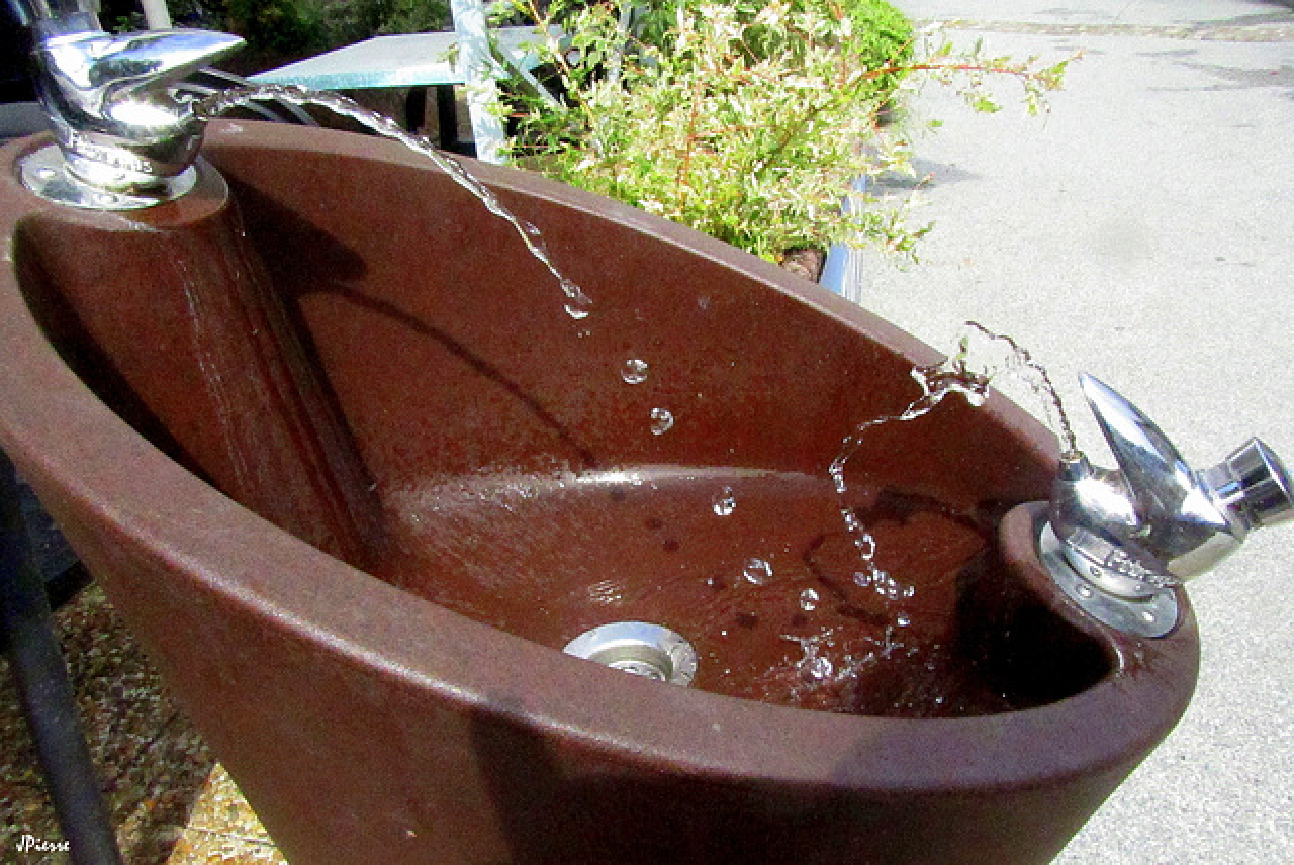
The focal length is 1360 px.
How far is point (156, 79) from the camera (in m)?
0.69
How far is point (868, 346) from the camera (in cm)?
78.2
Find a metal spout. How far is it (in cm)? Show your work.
Location: (1157, 504)
Opposite edges: (1050, 514), (1292, 496)
Apparent span = √((1292 − 1050)² + (514 − 496)²) = 243 px
Actual span ≈ 11.1 cm
Distance = focal length × actual span / apparent span = 1360 × 11.1 / 243 = 62.1 cm
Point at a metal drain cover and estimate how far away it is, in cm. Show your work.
Location: (637, 651)
Opposite edges: (567, 643), (694, 661)
Apparent span = √((694 − 567)² + (661 − 643)²) = 128 px
Actual span ≈ 7.5 cm
Distance = focal length × actual span / apparent span = 1360 × 7.5 / 128 = 79.7 cm
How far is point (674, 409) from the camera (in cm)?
88.2
